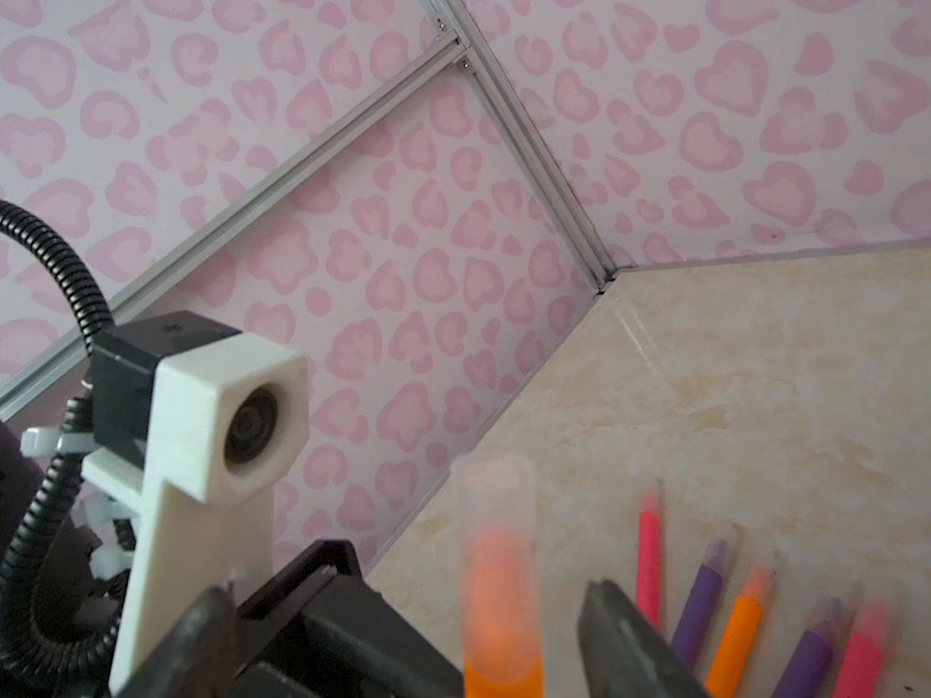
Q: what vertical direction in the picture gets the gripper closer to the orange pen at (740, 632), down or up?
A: Down.
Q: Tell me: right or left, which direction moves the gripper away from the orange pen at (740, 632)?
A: Left.
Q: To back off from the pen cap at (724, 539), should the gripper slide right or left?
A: Left.
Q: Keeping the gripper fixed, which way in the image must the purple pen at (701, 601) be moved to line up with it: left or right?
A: Left.
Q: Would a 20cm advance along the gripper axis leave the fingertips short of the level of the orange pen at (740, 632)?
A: No.
